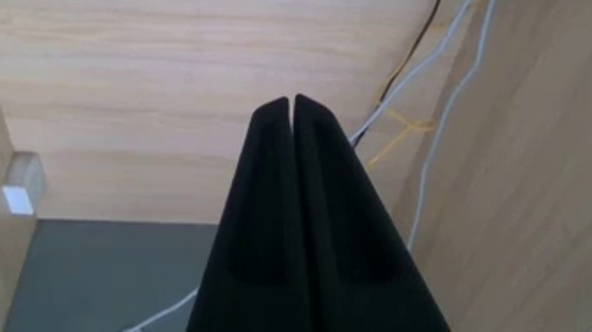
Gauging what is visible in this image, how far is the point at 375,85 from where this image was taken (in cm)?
94.4

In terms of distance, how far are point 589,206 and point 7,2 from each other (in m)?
0.771

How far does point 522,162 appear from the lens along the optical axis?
2.413ft

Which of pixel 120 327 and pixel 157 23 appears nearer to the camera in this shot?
pixel 157 23

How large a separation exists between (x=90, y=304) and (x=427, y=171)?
25.51 inches

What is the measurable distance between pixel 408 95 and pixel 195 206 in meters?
0.470

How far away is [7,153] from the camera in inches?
37.83

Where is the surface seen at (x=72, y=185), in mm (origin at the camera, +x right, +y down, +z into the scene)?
(-431, 39, 1081)

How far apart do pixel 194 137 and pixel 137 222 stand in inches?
10.50

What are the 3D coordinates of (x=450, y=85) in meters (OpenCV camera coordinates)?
(0.232, -0.124, 0.924)

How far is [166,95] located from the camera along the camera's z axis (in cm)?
93.6

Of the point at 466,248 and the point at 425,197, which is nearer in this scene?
the point at 466,248

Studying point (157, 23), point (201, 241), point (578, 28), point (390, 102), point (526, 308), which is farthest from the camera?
point (201, 241)

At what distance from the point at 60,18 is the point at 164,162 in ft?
1.096

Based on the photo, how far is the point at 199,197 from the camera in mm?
1136

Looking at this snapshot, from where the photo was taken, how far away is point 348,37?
2.870 ft

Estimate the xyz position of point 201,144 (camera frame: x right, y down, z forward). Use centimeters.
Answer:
(-17.5, -3.6, 102.6)

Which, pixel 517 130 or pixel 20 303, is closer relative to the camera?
pixel 517 130

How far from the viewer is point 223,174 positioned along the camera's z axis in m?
1.093

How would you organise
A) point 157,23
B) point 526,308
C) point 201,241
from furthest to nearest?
point 201,241 > point 157,23 > point 526,308

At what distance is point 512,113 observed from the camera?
2.492 feet

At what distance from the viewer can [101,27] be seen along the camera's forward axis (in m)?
0.830

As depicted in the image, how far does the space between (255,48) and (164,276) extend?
48.5 cm
